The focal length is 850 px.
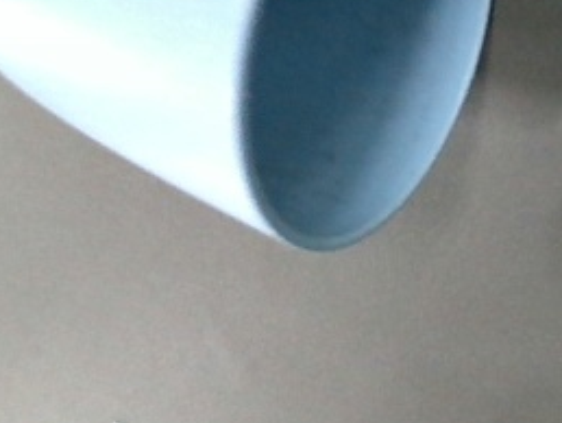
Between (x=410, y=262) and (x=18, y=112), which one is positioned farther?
(x=18, y=112)

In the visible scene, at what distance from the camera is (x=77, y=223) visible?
12.37 inches

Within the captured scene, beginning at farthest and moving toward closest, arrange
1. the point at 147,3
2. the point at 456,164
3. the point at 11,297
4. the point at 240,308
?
1. the point at 11,297
2. the point at 240,308
3. the point at 456,164
4. the point at 147,3

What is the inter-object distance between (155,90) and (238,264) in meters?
0.131

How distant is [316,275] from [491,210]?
67mm

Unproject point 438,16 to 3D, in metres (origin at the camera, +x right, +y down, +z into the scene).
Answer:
(0.034, -0.042, 0.178)

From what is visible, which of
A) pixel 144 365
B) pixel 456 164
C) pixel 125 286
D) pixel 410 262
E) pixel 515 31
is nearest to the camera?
pixel 515 31

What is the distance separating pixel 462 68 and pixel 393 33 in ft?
0.058

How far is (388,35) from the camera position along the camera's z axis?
0.611 ft

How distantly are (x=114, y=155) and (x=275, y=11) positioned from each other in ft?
0.333

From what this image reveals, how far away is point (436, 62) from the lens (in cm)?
18.2

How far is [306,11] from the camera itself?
0.639 ft

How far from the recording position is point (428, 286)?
0.746 feet

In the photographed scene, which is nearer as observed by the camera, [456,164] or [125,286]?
[456,164]

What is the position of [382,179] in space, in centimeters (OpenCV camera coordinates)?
(2.2, -0.7, 18.1)

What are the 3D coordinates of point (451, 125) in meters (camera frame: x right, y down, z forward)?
(0.037, -0.019, 0.182)

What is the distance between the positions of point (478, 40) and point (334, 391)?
0.460 feet

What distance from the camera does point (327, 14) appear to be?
0.630 feet

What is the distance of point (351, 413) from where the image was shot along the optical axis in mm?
276

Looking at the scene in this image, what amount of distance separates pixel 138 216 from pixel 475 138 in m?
0.134

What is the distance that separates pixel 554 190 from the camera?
18.9 cm

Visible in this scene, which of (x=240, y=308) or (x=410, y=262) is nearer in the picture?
(x=410, y=262)

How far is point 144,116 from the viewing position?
15.2 cm
